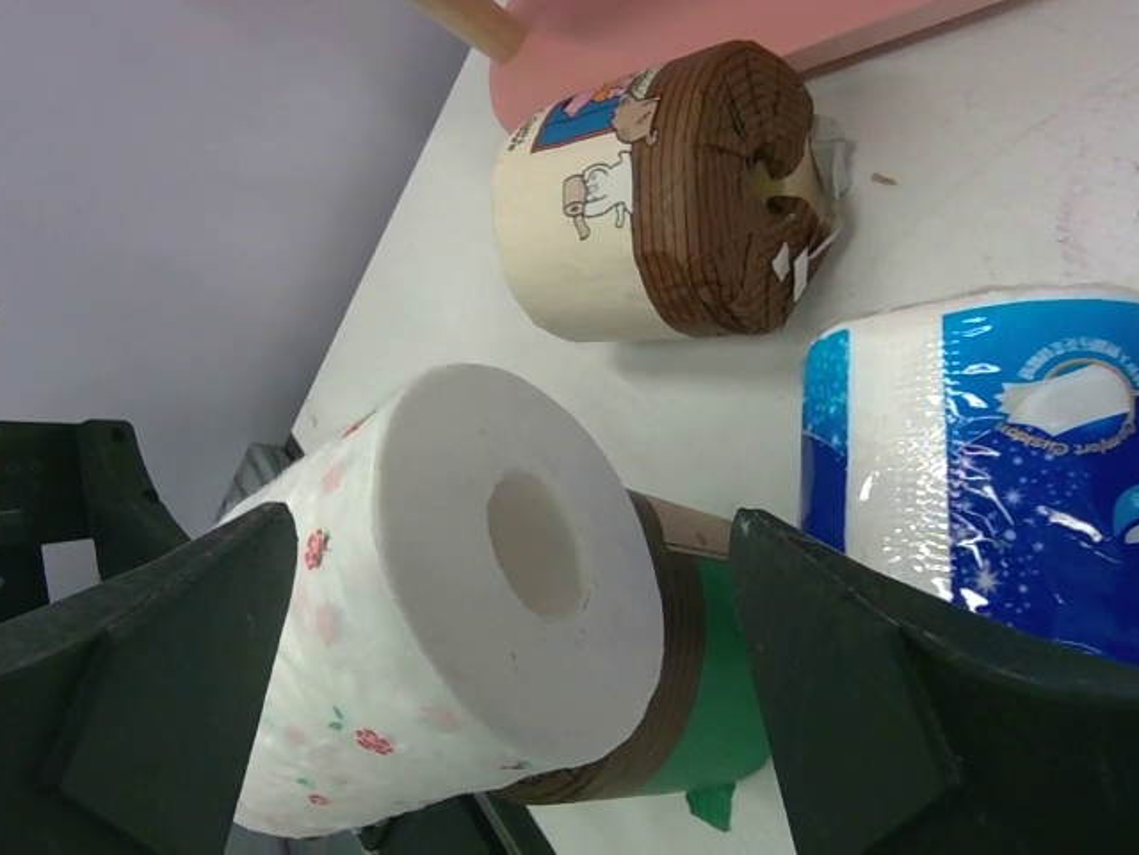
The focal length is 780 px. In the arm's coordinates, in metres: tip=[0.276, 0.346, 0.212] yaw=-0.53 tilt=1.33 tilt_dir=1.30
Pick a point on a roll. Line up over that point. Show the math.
Roll: pixel (1011, 480)
Going straight down, the gripper lands at: (918, 608)
Offset right in the image ≈ 0.062 m
Offset up in the image ≈ 0.015 m
Image right, in the arm's axes = (cos(yaw), sin(yaw)) = (cos(-0.53), sin(-0.53)) = (0.863, -0.506)
Image up, in the arm's axes = (-sin(yaw), cos(yaw)) = (0.506, 0.863)
Move = offset right × image right + offset up × image up = 0.062 × (0.863, -0.506) + 0.015 × (0.506, 0.863) = (0.061, -0.018) m
Goal = tip + move = (0.276, 0.346) + (0.061, -0.018) = (0.337, 0.328) m
Distance to move = √(0.061² + (-0.018)²) = 0.064 m
Lined up before moving (within 0.02 m)? 0.064 ≥ 0.02, so no
